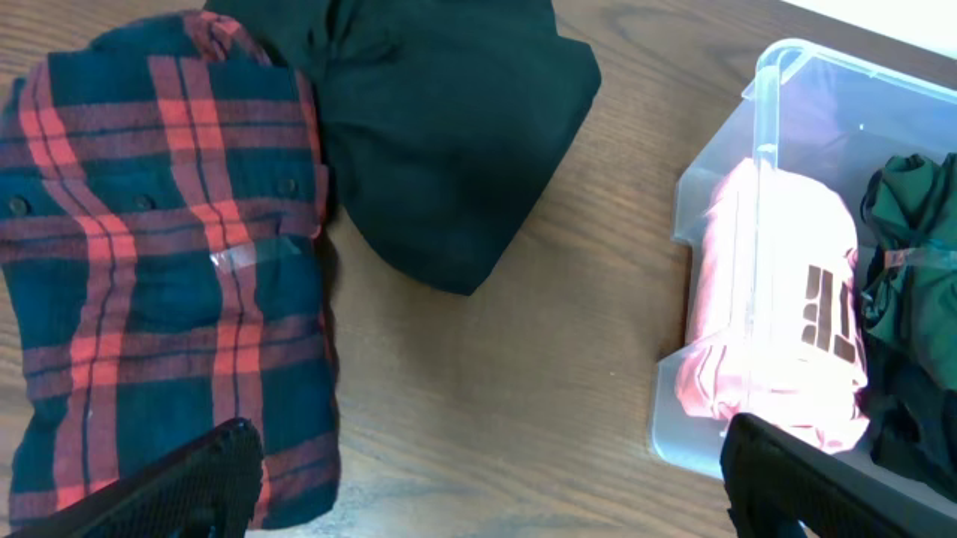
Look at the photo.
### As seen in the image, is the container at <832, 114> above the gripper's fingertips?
Yes.

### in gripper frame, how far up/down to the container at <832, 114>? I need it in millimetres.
Move 25 millimeters up.

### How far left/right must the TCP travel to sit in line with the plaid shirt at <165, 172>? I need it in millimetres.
My estimate is 176 millimeters to the left.

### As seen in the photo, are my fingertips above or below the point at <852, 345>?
The fingertips appear below the point at <852, 345> in the photo.

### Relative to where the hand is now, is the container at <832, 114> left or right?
I'd say right.

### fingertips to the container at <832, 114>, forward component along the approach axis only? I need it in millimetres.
About 261 millimeters along the axis.

